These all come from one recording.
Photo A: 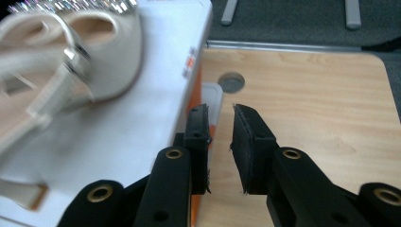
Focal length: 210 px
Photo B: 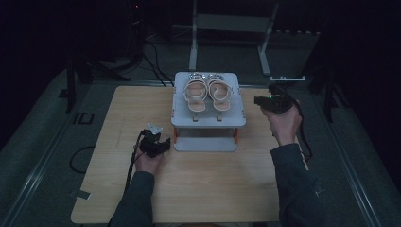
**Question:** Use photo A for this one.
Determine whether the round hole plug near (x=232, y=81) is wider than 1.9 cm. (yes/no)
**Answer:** yes

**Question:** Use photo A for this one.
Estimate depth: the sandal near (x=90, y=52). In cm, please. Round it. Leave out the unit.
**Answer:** 14

